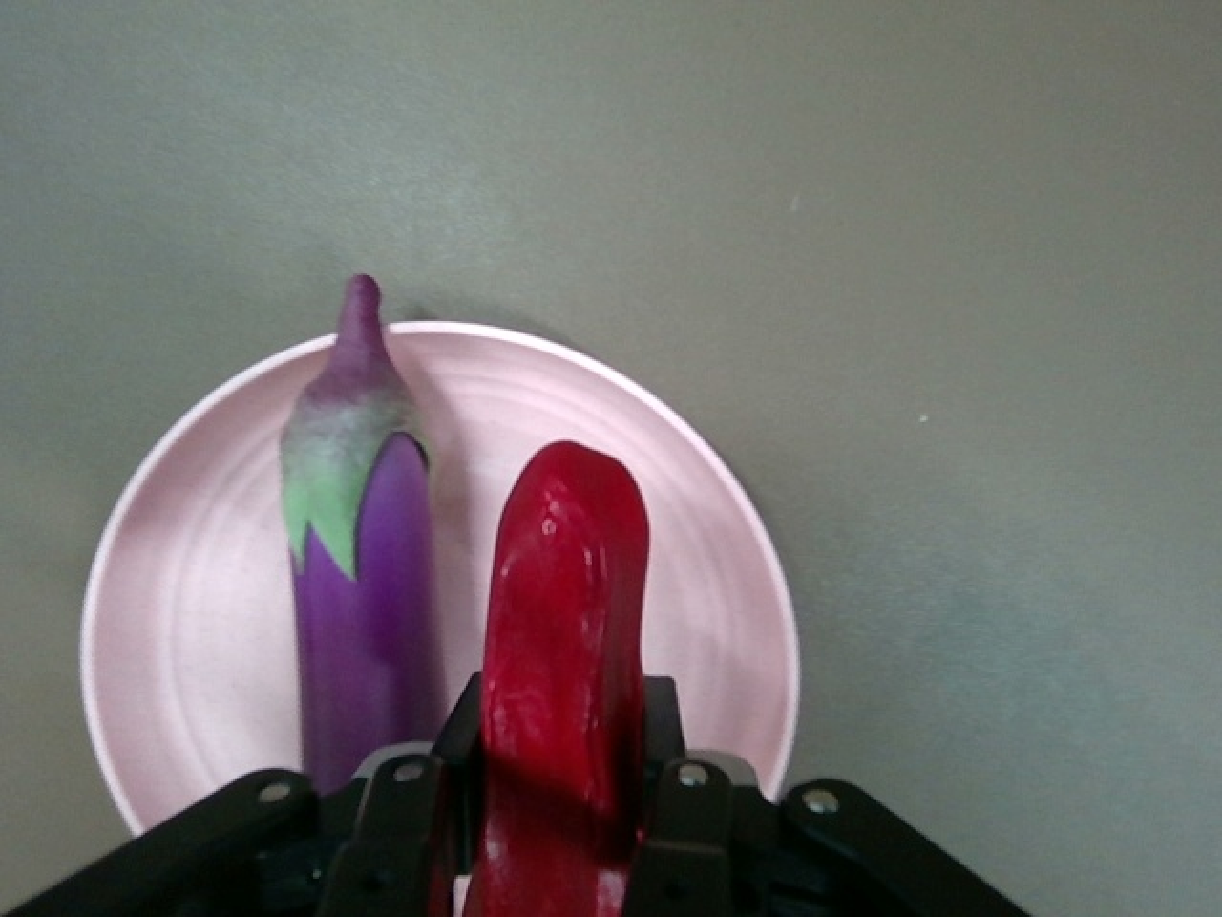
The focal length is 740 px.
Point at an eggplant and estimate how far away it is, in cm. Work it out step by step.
Position in the image: (359, 572)
Edges: (288, 536), (431, 527)
Size in pixels = √((431 − 288)² + (536 − 527)²) = 143 px
True size ≈ 3.3 cm
Distance from the camera = focal length × true size / size in pixels = 740 × 3.3 / 143 = 17.1 cm
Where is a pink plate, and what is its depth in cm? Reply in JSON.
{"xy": [189, 572], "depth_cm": 21.5}
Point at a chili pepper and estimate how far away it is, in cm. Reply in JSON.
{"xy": [556, 667], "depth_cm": 12.1}
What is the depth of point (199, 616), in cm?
21.9
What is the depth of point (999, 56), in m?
0.210
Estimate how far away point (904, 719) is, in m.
0.235
